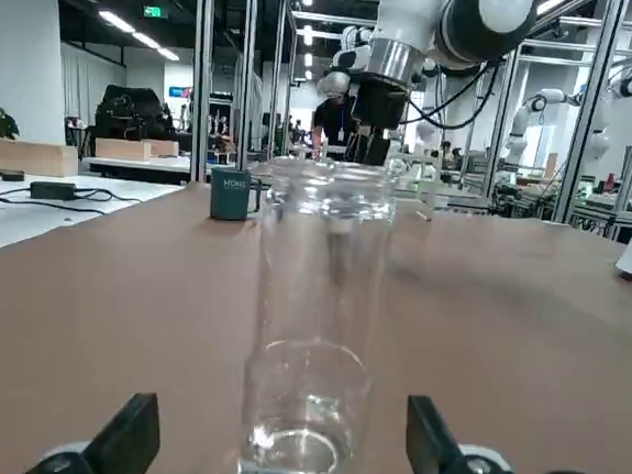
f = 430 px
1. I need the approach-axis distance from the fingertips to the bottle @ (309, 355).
0.014 metres
